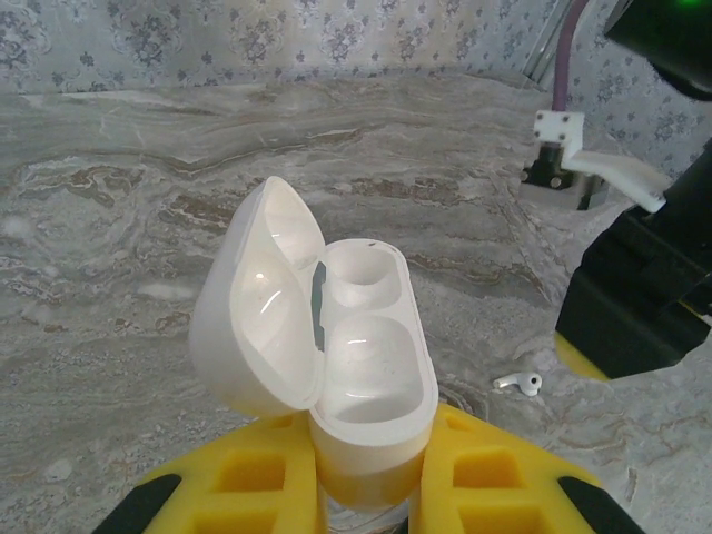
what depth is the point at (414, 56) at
approx. 25.0 inches
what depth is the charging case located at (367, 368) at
approx. 3.0 inches
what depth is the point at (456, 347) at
approx. 12.3 inches
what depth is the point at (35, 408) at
approx. 8.6 inches
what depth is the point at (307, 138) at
approx. 17.6 inches
